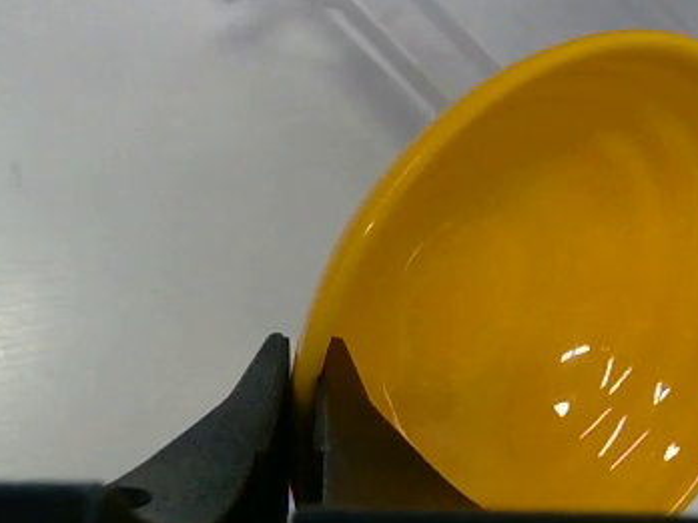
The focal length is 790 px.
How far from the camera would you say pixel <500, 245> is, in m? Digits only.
0.178
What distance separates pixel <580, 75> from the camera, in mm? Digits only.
148
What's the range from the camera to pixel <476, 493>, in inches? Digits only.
7.2
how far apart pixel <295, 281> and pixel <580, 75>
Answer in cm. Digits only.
27.5
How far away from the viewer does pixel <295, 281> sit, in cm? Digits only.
41.0
